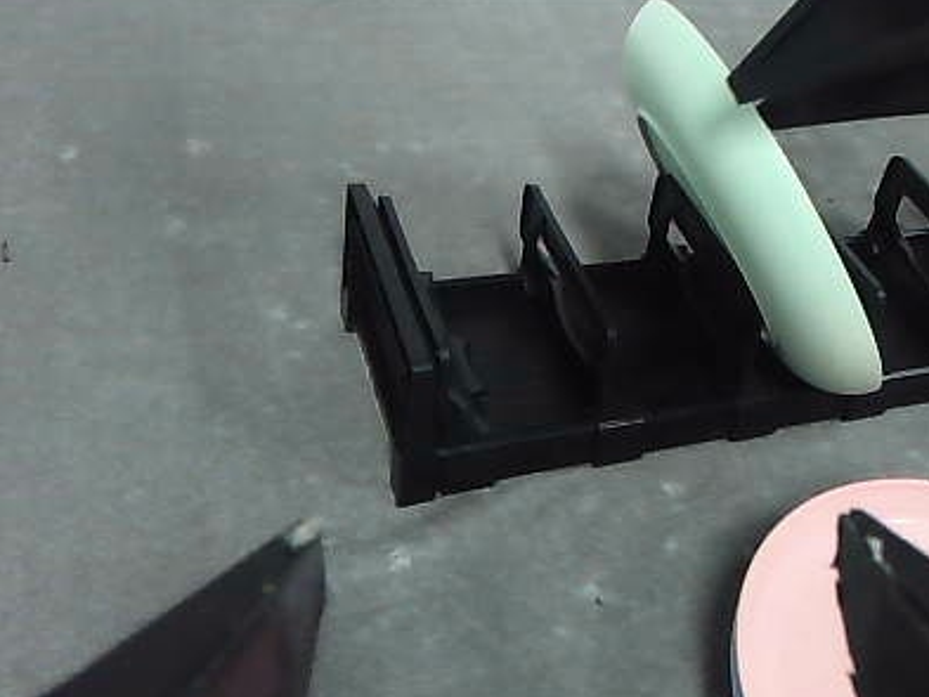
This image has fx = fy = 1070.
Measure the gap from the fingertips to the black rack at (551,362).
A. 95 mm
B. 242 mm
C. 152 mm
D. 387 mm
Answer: D
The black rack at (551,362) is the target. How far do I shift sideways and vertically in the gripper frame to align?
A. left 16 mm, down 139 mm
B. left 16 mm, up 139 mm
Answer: A
